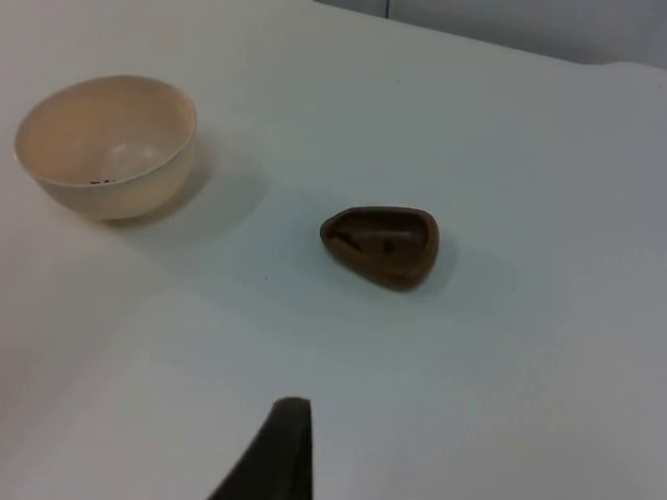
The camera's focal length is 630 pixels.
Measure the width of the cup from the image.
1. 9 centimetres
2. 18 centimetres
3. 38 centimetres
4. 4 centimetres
1
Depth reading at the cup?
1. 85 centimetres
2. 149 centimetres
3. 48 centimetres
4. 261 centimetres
3
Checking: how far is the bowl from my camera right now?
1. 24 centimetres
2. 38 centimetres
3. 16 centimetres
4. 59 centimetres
4
